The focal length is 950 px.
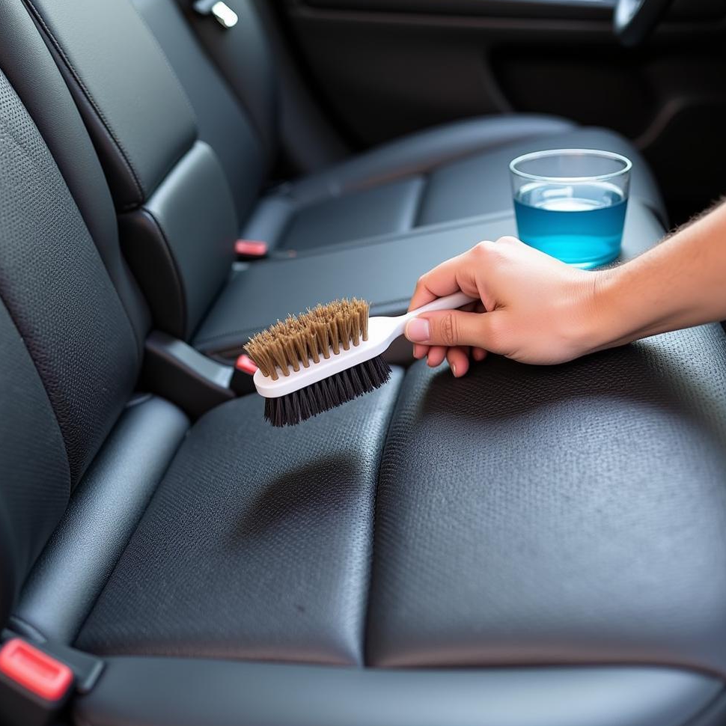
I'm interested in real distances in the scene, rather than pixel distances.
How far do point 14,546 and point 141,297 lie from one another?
17.6 inches

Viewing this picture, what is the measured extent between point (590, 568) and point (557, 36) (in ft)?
4.82

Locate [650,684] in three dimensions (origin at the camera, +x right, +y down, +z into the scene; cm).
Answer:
(18, 20, 59)

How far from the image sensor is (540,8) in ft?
6.06

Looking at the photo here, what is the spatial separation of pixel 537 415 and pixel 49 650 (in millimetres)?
425

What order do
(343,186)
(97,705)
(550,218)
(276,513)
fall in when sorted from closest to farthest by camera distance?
(97,705) → (276,513) → (550,218) → (343,186)

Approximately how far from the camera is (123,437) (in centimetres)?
100

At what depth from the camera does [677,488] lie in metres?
0.69

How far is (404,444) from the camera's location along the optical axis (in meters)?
0.84

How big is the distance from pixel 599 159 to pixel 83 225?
2.04ft

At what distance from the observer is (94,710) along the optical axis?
2.20ft

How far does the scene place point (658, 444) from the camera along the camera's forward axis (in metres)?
0.73

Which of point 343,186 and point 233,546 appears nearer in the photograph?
point 233,546

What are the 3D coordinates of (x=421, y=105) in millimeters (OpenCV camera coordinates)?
(124, -544, 2016)

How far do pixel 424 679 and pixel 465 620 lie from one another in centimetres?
5

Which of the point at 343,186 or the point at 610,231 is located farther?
the point at 343,186

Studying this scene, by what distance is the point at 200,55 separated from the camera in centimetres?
152

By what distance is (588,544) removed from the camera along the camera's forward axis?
66 centimetres

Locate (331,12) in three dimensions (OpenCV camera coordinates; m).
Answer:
(-0.06, -0.71, 1.94)

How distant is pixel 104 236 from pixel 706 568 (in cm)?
66

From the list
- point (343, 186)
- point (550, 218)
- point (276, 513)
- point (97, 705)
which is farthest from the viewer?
point (343, 186)

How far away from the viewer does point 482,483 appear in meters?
0.74

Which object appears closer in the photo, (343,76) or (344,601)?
(344,601)
